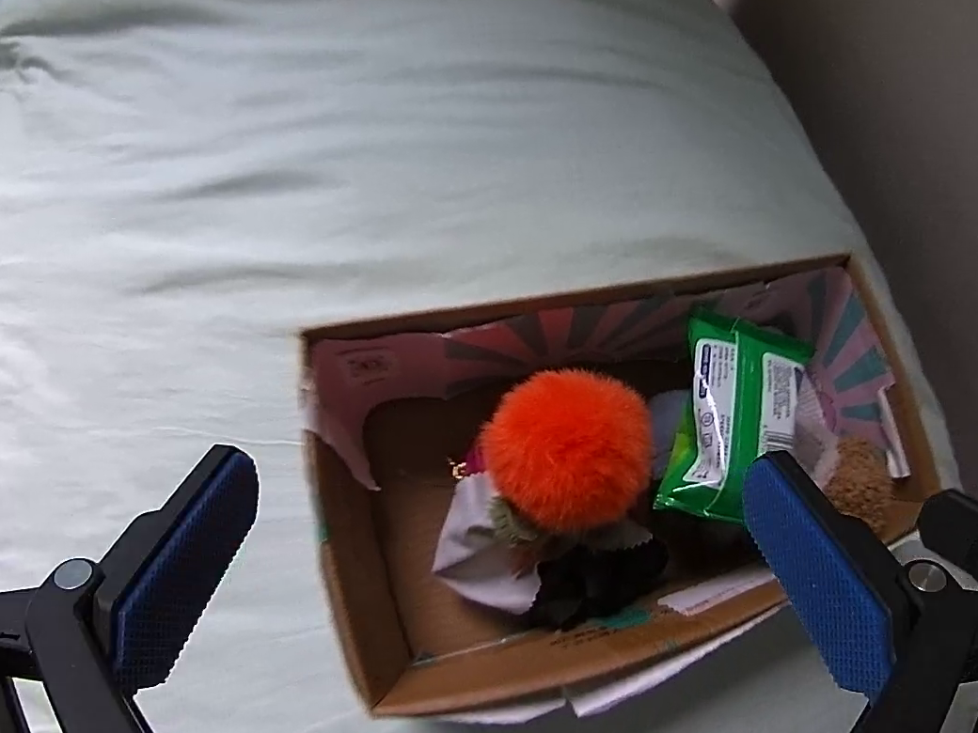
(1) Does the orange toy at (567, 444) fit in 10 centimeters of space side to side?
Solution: yes
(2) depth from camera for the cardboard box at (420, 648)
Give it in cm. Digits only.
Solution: 24.0
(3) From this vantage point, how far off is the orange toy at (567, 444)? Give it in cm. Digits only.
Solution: 20.9
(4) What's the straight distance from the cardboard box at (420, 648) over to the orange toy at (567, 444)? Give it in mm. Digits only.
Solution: 134
